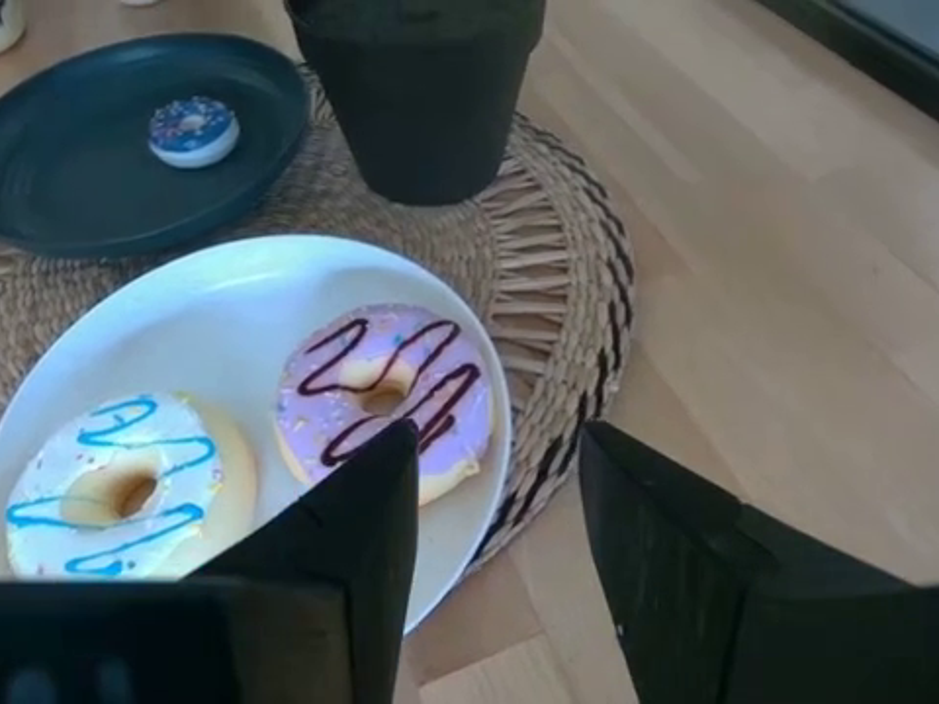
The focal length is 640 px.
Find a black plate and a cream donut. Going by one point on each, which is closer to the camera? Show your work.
Black plate: pixel (61, 186), depth ≈ 35.0 cm
Cream donut: pixel (130, 505), depth ≈ 22.7 cm
Compare the depths: 22.7 < 35.0
Closer: cream donut
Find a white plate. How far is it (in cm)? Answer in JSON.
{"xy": [196, 331], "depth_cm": 29.0}
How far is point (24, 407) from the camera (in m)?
0.254
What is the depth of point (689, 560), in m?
0.072
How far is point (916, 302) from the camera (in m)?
0.291
